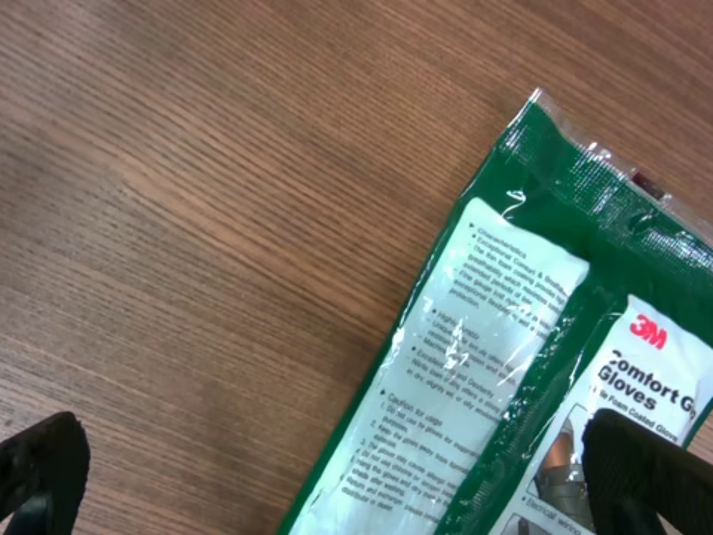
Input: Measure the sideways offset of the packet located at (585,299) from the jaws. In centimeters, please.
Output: right: 9
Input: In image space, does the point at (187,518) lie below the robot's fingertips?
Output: yes
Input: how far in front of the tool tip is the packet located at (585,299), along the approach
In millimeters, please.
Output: 87
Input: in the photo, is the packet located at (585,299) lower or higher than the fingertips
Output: higher
